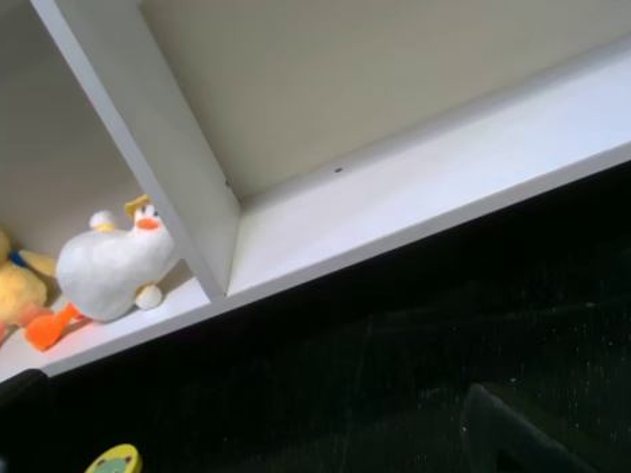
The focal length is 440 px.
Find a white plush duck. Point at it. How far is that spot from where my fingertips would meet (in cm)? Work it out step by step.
Where the fingertips would meet: pixel (264, 382), depth: about 9.9 cm
White plush duck: pixel (113, 263), depth: about 34.6 cm
Forward = object depth - fingertip depth = 34.6 - 9.9 = 24.7 cm
Right of the fingertips: about -11.7 cm
Down from the fingertips: about -1.8 cm
Total distance = sqrt(forward^2 + right^2 + down^2) = sqrt(24.7^2 + (-11.7)^2 + (-1.8)^2) = 27.4 cm
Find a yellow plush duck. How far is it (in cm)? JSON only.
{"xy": [6, 289], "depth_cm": 44.3}
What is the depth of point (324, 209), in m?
0.381
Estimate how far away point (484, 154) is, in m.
0.339
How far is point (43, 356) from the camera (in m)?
0.375
